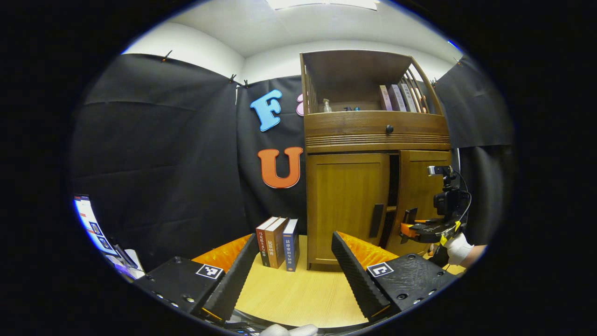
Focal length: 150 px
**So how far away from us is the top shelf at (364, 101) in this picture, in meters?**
~0.724 m

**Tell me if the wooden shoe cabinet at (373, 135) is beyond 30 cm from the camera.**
Yes

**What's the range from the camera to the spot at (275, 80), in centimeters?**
~92.8 cm

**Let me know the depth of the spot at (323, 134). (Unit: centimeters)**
~44.5 cm

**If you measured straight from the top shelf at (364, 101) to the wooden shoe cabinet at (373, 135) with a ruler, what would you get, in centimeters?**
~49.7 cm

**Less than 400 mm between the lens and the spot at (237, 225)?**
No

